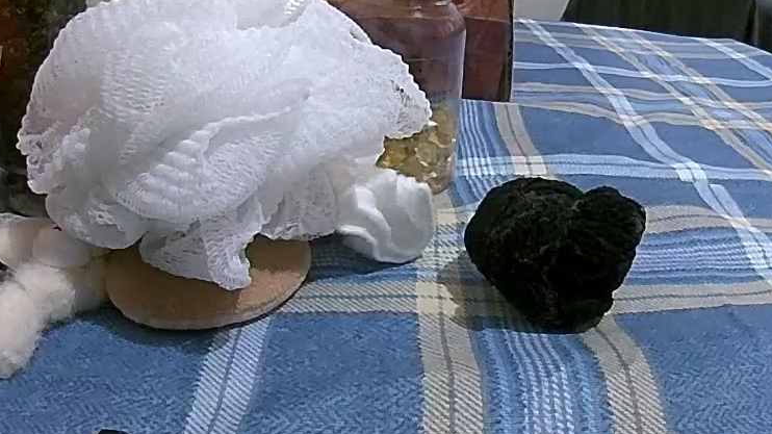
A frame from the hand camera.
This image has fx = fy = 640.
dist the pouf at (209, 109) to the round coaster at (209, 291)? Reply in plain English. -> Just about 4.4cm.
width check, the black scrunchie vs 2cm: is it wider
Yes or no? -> yes
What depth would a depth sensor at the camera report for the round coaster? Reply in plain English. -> Approximately 14.5cm.
